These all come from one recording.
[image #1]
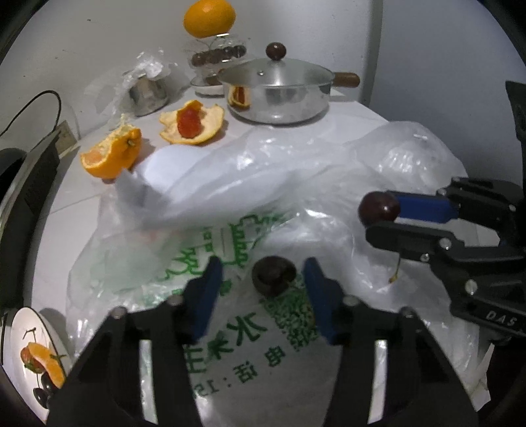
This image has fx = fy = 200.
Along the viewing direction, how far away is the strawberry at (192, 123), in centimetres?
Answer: The depth is 22.6 cm.
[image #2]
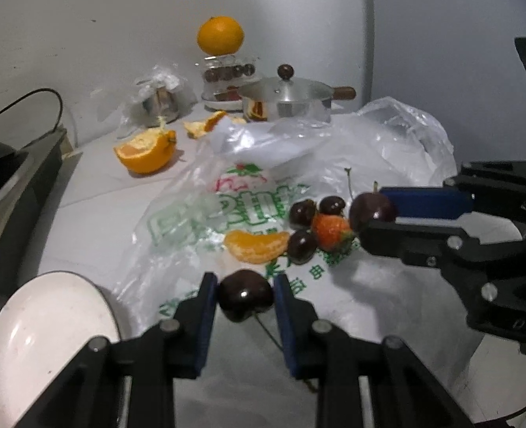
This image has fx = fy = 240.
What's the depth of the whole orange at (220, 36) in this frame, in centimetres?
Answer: Around 36.4 cm.
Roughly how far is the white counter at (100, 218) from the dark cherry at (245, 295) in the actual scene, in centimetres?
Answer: Somewhere around 24.9 cm.
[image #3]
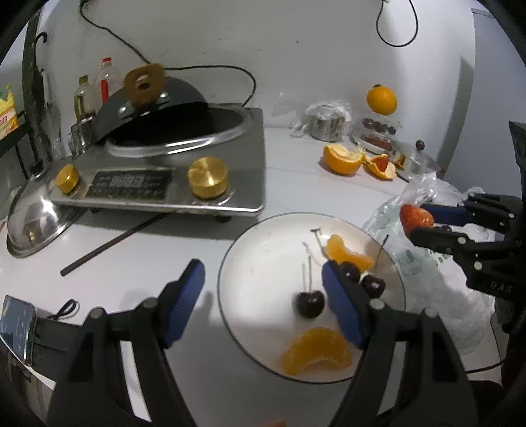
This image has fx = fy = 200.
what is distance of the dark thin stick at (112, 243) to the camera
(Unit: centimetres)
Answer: About 21.0 cm.
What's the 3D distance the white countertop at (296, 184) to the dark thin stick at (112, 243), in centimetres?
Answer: 30.6 cm or so.
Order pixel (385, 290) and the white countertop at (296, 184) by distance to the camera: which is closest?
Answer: Pixel (385, 290) is nearer the lens.
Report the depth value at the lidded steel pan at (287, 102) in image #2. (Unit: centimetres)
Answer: The lidded steel pan at (287, 102) in image #2 sits about 33.5 cm away.
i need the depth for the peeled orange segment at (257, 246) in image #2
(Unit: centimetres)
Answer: The depth is 19.5 cm.
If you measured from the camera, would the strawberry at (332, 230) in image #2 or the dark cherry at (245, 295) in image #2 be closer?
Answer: Going with the dark cherry.
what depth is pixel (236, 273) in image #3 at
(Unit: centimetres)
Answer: It's about 18.2 cm away.
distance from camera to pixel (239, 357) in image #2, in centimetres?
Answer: Approximately 14.4 cm.
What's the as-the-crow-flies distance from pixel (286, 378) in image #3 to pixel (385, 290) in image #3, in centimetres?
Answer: Straight line: 13.7 cm.
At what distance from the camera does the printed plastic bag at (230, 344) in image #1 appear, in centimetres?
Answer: Roughly 10.9 cm.
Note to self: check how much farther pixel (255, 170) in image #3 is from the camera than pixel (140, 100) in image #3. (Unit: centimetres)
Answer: 10.2 cm farther.
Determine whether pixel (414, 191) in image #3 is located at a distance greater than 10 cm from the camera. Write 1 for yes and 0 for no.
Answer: 1
